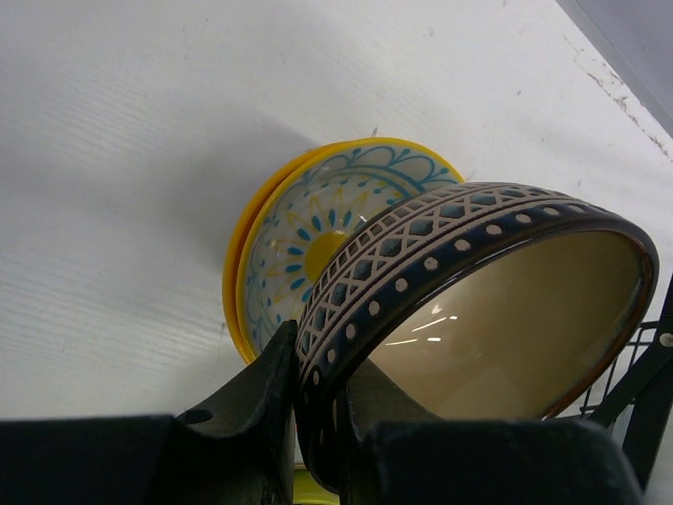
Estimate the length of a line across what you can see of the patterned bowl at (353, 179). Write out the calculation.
Actual span ≈ 9.3 cm
Opposite edges: (237, 296), (415, 144)
Span in the image = √((415 - 237)² + (296 - 144)²) = 234 px
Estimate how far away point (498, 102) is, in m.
0.298
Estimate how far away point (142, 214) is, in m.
0.212
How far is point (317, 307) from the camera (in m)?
0.104
